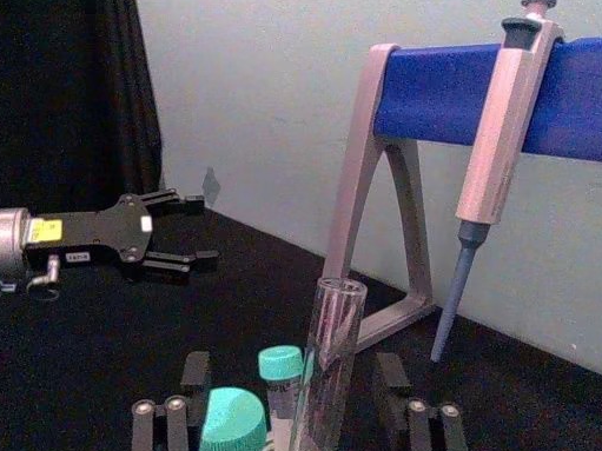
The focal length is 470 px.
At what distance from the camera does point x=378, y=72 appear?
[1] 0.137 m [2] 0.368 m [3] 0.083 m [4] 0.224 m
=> [2] 0.368 m
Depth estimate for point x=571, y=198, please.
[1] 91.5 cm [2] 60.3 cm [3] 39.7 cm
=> [3] 39.7 cm
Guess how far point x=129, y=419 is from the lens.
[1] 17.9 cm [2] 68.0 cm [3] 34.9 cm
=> [3] 34.9 cm
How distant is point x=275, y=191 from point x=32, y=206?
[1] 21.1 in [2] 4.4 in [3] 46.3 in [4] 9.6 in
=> [1] 21.1 in
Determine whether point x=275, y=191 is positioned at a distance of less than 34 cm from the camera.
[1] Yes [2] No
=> [2] No
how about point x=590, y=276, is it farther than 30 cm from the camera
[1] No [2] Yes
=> [2] Yes
